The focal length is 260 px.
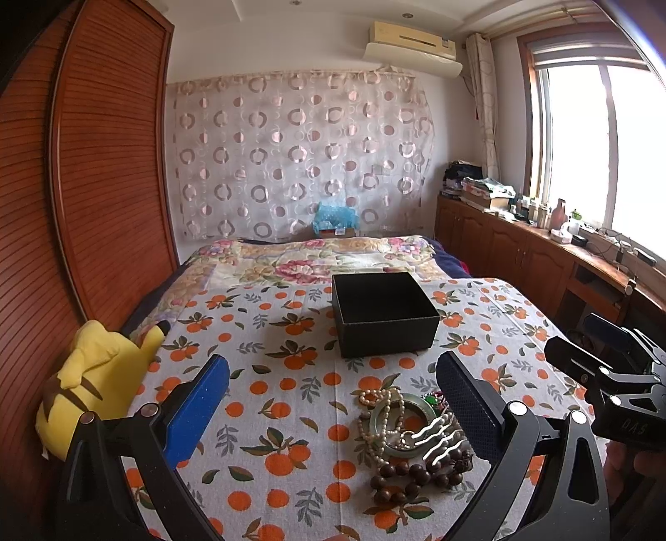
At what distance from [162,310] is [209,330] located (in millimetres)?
567

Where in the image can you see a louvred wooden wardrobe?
(104, 167)

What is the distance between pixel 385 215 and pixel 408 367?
205.1 centimetres

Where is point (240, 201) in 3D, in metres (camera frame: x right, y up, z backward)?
(-0.773, 0.695, -1.986)

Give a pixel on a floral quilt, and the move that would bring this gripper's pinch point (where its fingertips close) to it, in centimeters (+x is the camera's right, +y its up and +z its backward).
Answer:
(308,260), offset (-12.5, 15.5, -120.8)

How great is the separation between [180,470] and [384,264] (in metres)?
1.242

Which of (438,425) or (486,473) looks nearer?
(486,473)

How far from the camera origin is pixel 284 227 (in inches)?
84.69

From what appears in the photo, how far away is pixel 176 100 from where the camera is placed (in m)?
1.454

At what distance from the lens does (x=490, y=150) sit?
165.2cm

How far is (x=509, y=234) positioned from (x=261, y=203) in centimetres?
190.6

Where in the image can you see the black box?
[385,316]

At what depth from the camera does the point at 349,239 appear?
1519 millimetres

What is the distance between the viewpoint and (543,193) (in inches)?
55.90

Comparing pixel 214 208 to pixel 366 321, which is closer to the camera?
pixel 366 321

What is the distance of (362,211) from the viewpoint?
85.71 inches

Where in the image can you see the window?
[604, 146]

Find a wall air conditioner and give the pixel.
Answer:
[412, 46]

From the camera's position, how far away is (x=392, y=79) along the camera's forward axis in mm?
1628

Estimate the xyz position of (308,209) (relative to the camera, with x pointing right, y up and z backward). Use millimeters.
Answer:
(-207, 637, -2122)

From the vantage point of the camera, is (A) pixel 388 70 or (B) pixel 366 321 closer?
(B) pixel 366 321

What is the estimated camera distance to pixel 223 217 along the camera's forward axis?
202.3 cm

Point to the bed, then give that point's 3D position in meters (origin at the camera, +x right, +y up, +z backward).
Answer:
(291, 316), at (-0.064, -0.053, -0.399)
